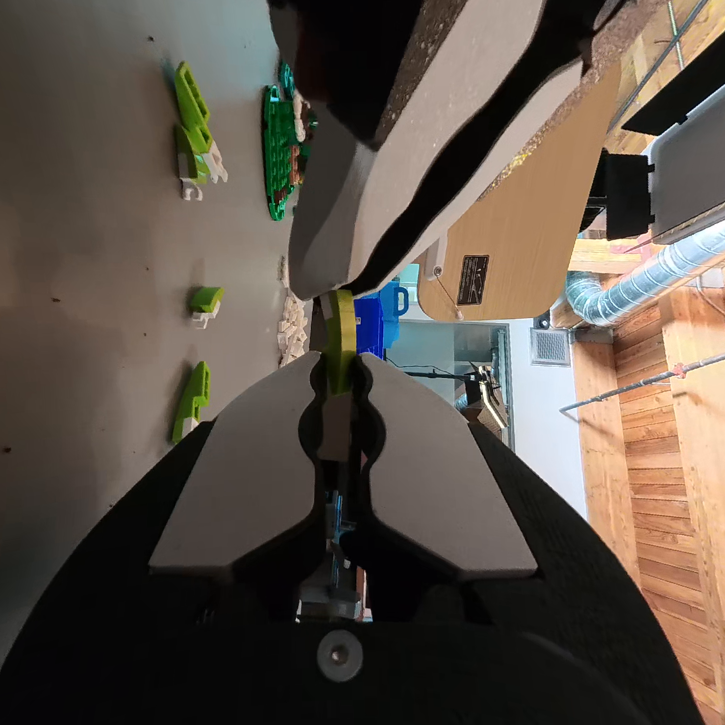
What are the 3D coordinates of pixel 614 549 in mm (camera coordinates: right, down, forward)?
(2301, 1736, 3661)

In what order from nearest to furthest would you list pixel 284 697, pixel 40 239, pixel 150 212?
pixel 284 697, pixel 40 239, pixel 150 212

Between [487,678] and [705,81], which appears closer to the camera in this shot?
[487,678]

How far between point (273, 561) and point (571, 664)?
0.044 m

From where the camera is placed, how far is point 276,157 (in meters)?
0.252

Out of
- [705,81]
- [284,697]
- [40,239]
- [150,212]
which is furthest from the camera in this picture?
[705,81]

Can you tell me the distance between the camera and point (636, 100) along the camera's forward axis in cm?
389.5

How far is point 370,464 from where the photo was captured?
8.5 centimetres

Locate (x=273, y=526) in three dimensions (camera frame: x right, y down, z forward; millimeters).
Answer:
(-16, 30, 68)

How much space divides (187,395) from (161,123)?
0.088 metres

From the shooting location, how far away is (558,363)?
13.905 ft

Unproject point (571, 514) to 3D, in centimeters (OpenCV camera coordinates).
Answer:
(3.8, 2.9, 7.3)

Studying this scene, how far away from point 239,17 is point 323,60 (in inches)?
6.40

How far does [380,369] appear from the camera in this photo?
0.381 ft

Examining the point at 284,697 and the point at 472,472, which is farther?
the point at 472,472

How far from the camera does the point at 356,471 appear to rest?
70.94 inches

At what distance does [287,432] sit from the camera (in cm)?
9.0

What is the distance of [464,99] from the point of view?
8.3 cm

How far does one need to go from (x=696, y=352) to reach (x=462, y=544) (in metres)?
3.675

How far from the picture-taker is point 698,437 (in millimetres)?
2769

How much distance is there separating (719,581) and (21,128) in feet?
11.935

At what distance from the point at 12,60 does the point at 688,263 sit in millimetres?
3055

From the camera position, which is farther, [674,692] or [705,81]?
[705,81]
